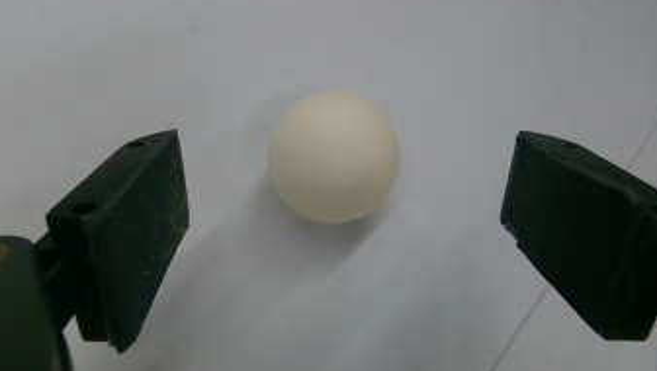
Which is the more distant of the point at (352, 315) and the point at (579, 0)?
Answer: the point at (579, 0)
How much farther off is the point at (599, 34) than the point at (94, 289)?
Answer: 0.152m
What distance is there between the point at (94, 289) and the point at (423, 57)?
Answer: 0.158m
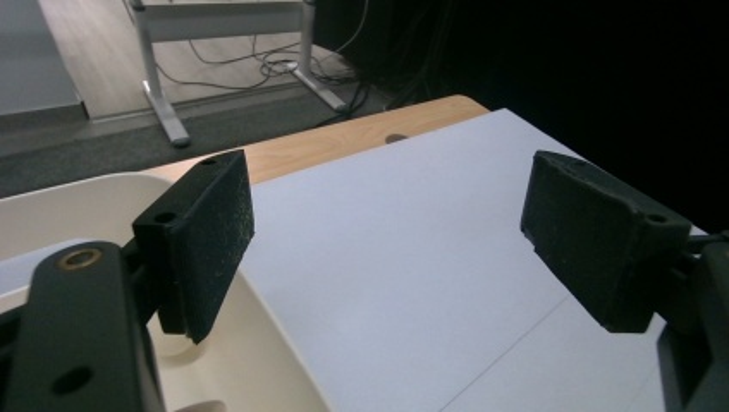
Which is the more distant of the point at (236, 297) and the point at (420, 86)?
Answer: the point at (420, 86)
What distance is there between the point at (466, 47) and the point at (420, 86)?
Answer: 0.248m
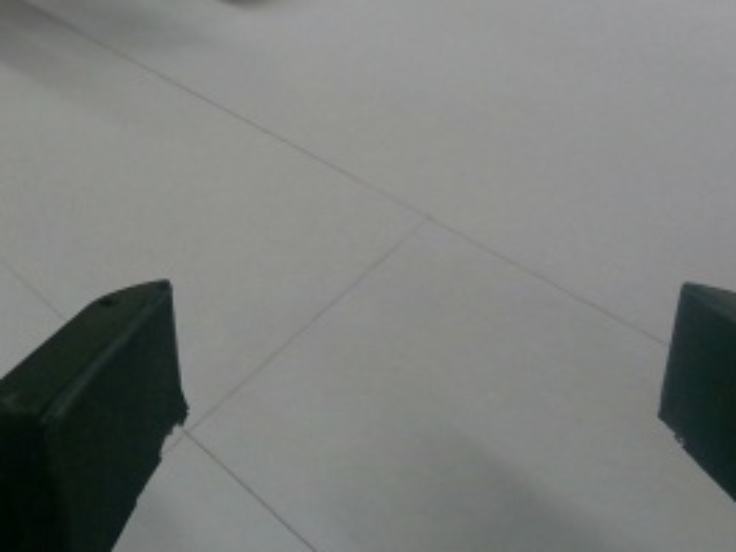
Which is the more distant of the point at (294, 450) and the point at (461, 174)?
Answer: the point at (461, 174)
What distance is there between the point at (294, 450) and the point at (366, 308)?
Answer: 0.044m
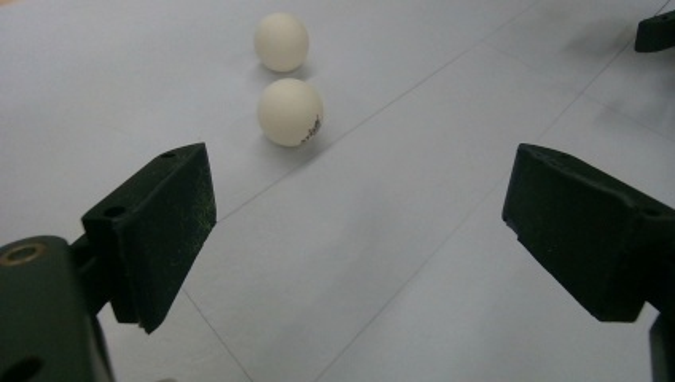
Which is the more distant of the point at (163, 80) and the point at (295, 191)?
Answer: the point at (163, 80)
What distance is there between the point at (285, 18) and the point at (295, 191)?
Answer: 0.128m
